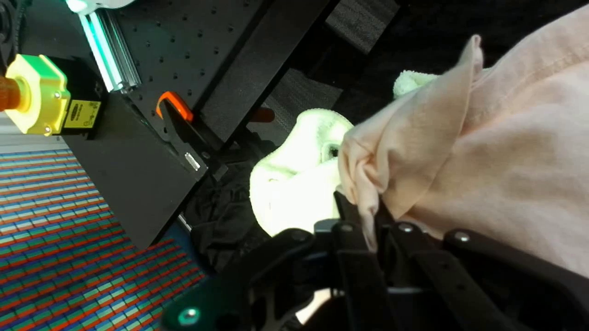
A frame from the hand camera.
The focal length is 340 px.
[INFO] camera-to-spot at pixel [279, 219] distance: 11.0 inches
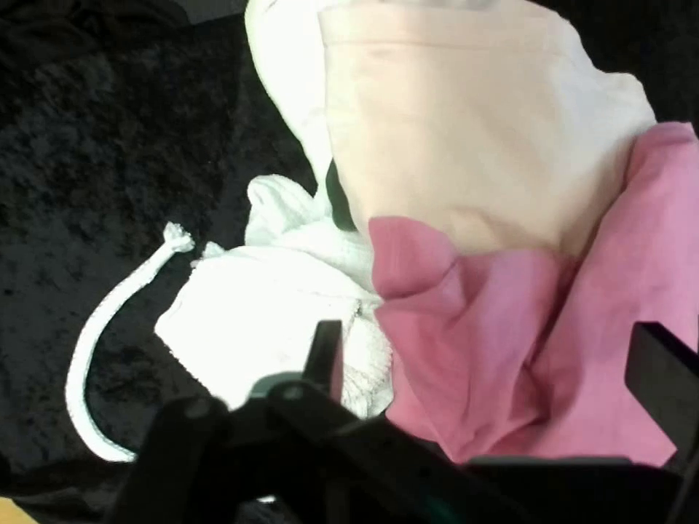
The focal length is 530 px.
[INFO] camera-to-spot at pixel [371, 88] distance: 11.2 inches
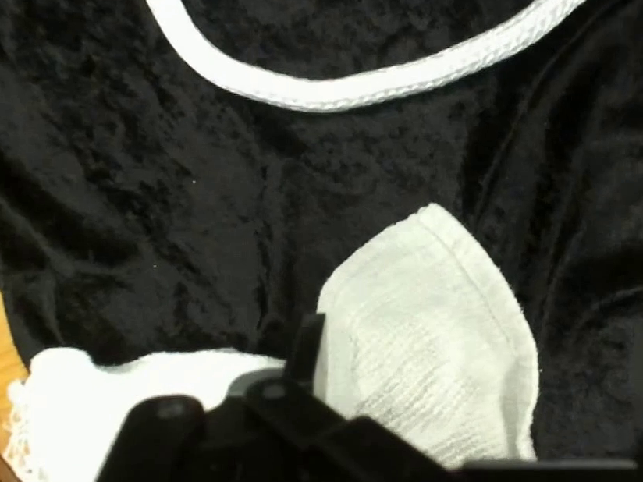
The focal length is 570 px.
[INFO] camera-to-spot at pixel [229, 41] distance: 10.1 inches
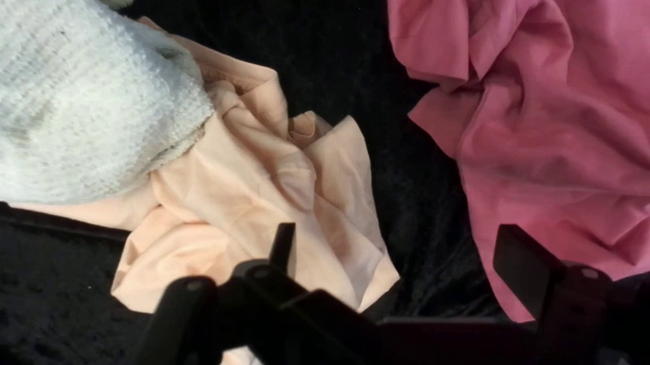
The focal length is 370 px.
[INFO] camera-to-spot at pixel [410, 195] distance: 10.8 inches
